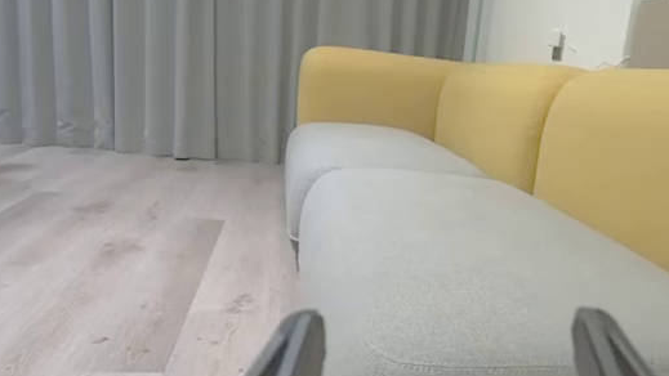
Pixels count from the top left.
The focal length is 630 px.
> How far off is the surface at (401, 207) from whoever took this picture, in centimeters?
114 cm, roughly.
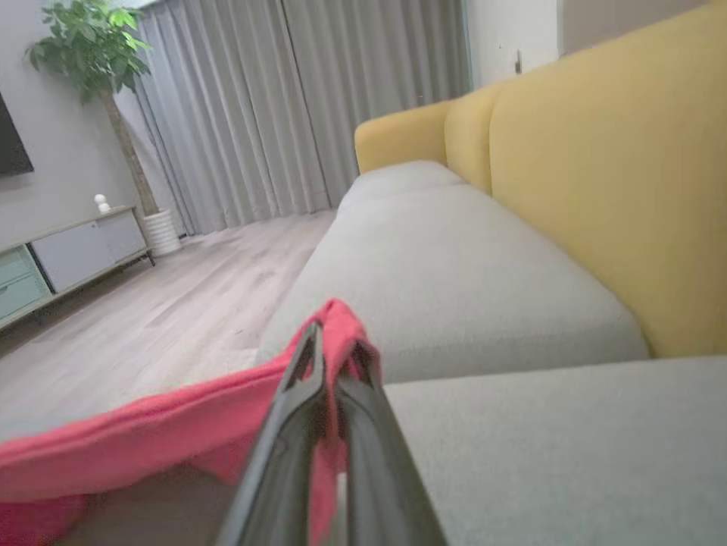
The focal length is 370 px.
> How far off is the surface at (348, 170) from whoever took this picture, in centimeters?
350 cm, roughly.
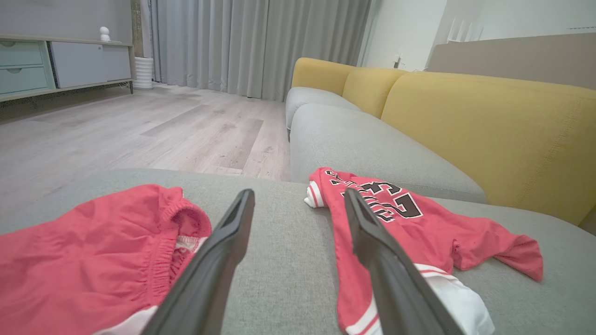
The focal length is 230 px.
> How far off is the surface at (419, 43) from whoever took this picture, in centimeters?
176 cm, roughly.
